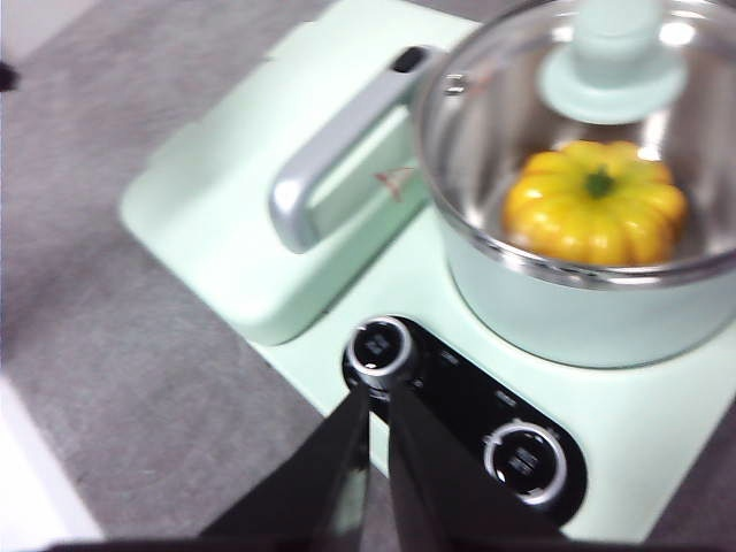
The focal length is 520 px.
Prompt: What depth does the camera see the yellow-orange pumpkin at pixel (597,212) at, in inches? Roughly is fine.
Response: I'd estimate 9 in.

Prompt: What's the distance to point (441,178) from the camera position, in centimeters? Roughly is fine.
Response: 24 cm, roughly.

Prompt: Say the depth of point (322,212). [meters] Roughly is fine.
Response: Somewhere near 0.29 m.

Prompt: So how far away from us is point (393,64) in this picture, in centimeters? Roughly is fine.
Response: 29 cm or so.

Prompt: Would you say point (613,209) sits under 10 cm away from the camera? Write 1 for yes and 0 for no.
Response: 0

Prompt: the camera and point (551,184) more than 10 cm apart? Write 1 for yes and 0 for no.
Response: 1

